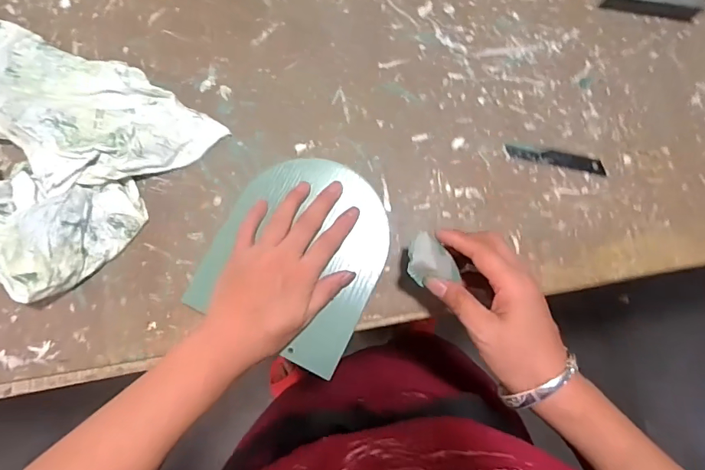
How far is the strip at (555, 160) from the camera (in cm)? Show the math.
Edges: (504, 148), (604, 168)
Physical size ≈ 9.9 cm
Apparent size = √((604 - 504)² + (168 - 148)²) = 102 px
Focal length ≈ 440 px
Depth = focal length · physical size / apparent size = 440 · 9.9 / 102 = 42.7 cm
